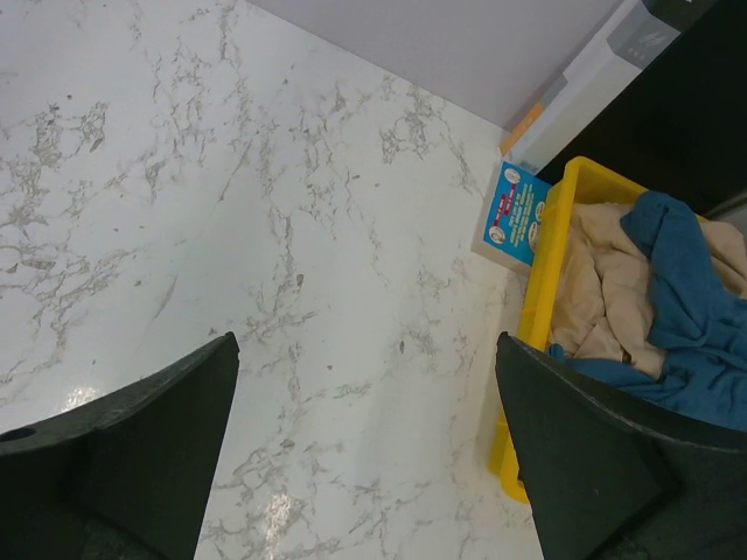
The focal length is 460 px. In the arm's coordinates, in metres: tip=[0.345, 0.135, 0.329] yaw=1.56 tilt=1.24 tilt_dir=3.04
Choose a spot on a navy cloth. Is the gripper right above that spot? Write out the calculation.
Navy cloth: pixel (698, 327)
Going straight down, the gripper lands at: (282, 417)
Gap right in the picture ≈ 0.374 m
Gap up in the picture ≈ 0.077 m
Picture right, in the arm's axes = (cos(yaw), sin(yaw)) = (cos(1.56), sin(1.56)) = (0.011, 1.000)
Picture up, in the arm's axes = (-sin(yaw), cos(yaw)) = (-1.000, 0.011)
Move = gap right × picture right + gap up × picture up = 0.374 × (0.011, 1.000) + 0.077 × (-1.000, 0.011) = (-0.073, 0.375) m
Goal = tip + move = (0.345, 0.135) + (-0.073, 0.375) = (0.272, 0.510) m
Distance to move = √((-0.073)² + 0.375²) = 0.382 m
Lined up (within 0.02 m)? 0.382 ≥ 0.02, so no
